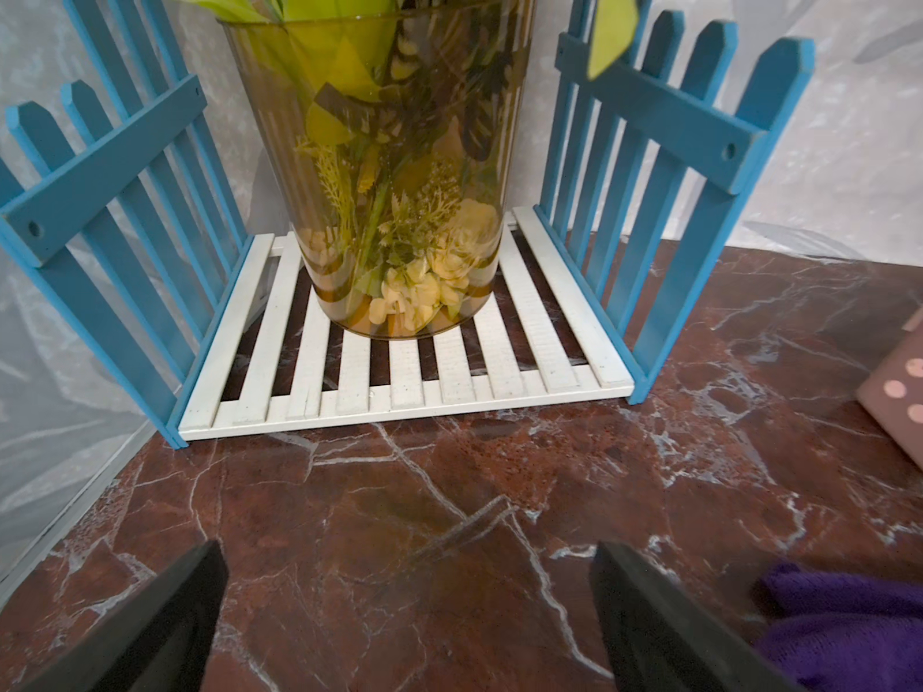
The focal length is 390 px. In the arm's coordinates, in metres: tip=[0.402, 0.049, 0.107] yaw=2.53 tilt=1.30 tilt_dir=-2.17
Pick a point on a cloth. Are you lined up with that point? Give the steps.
Cloth: pixel (829, 638)
Spot straight below the gripper: (423, 659)
Offset right in the image: about 0.140 m
Offset up in the image: about -0.003 m
Image right, in the arm's axes = (cos(yaw), sin(yaw)) = (cos(2.53), sin(2.53)) = (-0.819, 0.574)
Image up, in the arm's axes = (-sin(yaw), cos(yaw)) = (-0.574, -0.819)
Move = offset right * image right + offset up * image up = 0.140 * (-0.819, 0.574) + (-0.003) * (-0.574, -0.819) = (-0.113, 0.083) m
Target = tip + move = (0.402, 0.049) + (-0.113, 0.083) = (0.289, 0.132) m
Length of the move = sqrt((-0.113)^2 + 0.083^2) = 0.140 m
Lined up (within 0.02 m)? 0.140 >= 0.02, so no
